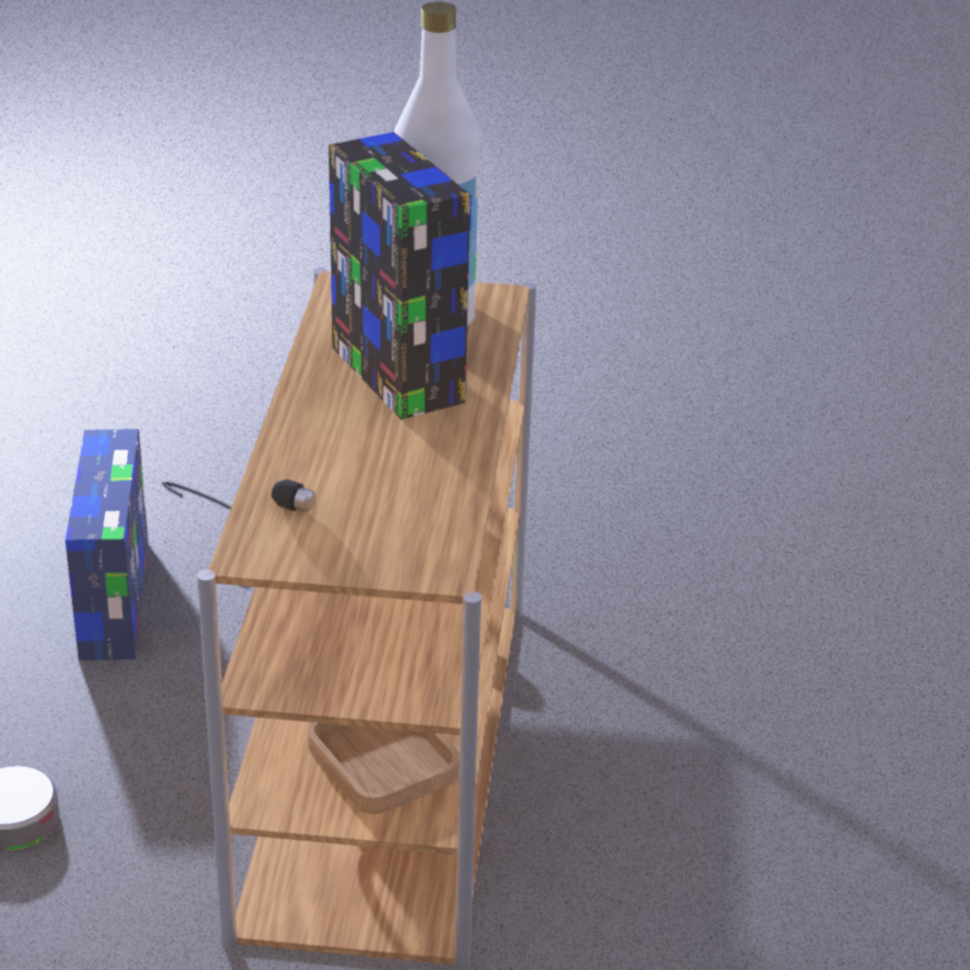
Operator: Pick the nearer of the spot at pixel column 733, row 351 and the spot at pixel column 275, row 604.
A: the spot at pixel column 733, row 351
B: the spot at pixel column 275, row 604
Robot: B
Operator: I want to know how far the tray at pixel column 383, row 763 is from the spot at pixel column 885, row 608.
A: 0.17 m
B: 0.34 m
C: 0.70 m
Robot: C
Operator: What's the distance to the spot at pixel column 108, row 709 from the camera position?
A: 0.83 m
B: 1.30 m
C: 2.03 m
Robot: C
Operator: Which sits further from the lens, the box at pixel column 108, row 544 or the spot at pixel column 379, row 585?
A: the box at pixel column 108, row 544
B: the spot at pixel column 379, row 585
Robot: A
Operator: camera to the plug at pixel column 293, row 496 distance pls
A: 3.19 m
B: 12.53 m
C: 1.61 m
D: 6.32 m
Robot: C
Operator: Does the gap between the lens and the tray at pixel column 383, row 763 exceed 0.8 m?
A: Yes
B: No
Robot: A
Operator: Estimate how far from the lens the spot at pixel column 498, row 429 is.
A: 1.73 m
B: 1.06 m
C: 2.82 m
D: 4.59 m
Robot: A
